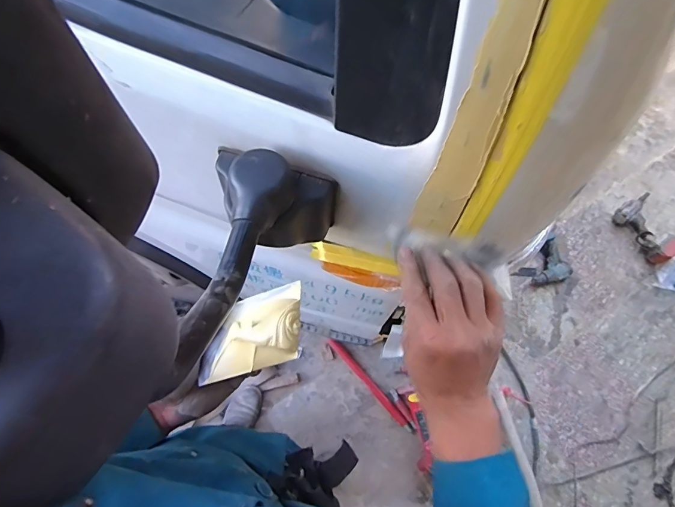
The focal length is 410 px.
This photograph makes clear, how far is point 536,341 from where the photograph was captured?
5.109 ft

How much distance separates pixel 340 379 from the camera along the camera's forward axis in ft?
4.993

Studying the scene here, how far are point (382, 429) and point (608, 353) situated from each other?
0.910 meters

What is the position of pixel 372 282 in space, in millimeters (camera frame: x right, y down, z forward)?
(51, 43, 602)

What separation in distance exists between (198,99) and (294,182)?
0.820 feet

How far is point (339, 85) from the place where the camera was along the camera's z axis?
0.325m

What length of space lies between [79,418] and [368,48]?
10.91 inches

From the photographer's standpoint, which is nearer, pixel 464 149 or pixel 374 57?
pixel 374 57

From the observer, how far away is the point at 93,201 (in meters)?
0.160

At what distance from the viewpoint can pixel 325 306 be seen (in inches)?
38.26

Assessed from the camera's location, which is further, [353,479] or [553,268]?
[553,268]

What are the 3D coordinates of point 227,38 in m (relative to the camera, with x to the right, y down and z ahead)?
(-0.097, -0.189, 0.360)

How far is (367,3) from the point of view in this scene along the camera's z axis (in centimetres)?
26.3

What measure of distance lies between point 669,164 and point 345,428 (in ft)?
5.900

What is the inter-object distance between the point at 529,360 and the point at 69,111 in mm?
1679

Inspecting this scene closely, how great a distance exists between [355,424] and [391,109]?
1.338 m

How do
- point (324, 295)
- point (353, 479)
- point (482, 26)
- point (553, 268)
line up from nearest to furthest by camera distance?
1. point (482, 26)
2. point (324, 295)
3. point (353, 479)
4. point (553, 268)

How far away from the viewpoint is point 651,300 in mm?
1656

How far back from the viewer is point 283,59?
1.194 ft

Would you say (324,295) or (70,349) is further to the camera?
(324,295)

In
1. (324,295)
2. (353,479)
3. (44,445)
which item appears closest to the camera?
(44,445)

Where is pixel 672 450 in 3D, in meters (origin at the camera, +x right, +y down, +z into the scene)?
(1.201, 0.706, 1.490)

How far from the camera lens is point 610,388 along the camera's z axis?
1543 mm
